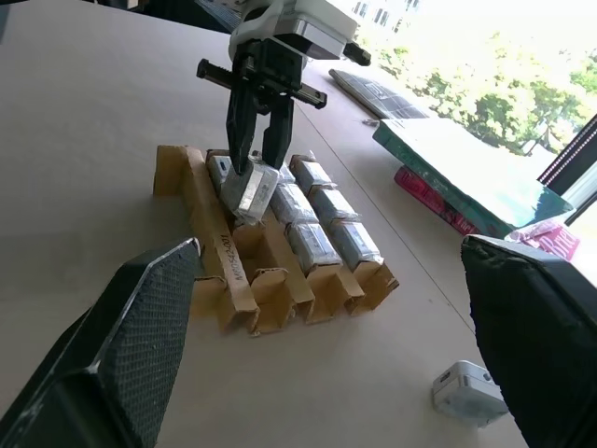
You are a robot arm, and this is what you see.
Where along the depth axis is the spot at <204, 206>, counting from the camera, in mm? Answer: 296 mm
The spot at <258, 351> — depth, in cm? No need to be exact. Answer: 25 cm
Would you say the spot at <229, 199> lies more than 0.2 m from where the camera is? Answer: Yes
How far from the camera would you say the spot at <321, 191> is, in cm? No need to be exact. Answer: 35 cm
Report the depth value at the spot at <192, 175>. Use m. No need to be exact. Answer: 0.32 m
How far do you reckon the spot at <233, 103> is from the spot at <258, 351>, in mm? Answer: 182 mm
